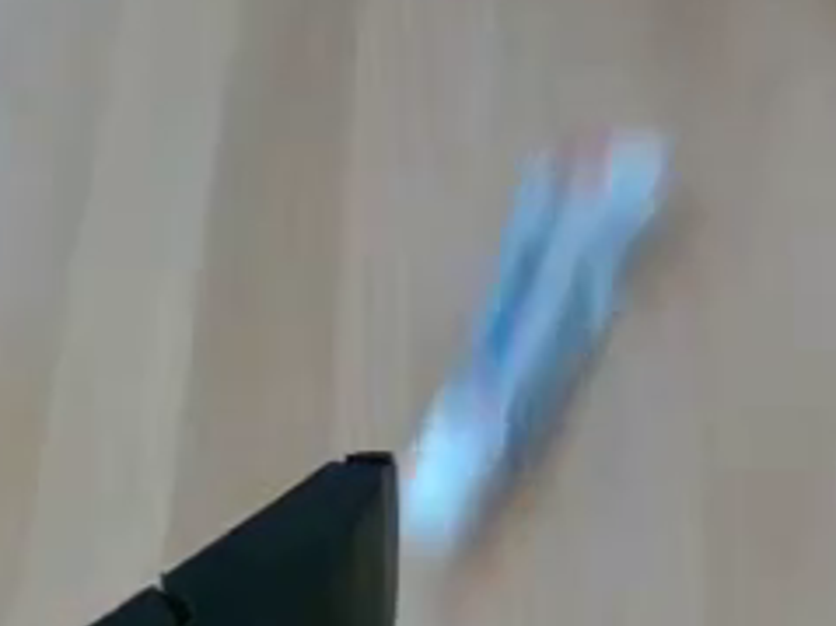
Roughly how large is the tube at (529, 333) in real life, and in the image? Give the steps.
Real size ≈ 11.7 cm
Endpoints: (426, 558), (622, 132)
Apparent size = √((622 - 426)² + (558 - 132)²) = 469 px
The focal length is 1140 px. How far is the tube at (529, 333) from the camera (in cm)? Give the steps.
Distance from the camera = focal length × real size / apparent size = 1140 × 11.7 / 469 = 28.4 cm
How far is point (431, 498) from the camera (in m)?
0.26
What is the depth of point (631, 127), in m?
0.29
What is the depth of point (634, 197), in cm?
27.7
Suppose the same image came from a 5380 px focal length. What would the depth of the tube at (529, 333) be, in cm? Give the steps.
Distance from the camera = focal length × real size / apparent size = 5380 × 11.7 / 469 = 134.2 cm
